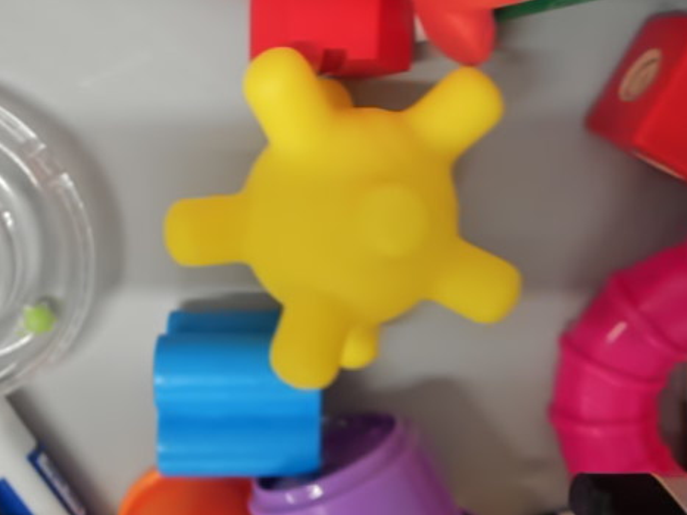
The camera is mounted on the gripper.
Looking through the camera, the grey bin floor seen at (133,116) is about 19.0 cm away.
Looking through the camera, the yellow spiky ball seen at (361,219) is about 14.0 cm away.
Looking through the camera, the surface at (34,374) is about 19.5 cm away.
Looking through the camera, the surface at (369,230) is about 13.9 cm away.
Looking through the camera, the surface at (180,108) is about 19.1 cm away.
Looking through the camera, the surface at (38,277) is about 18.9 cm away.
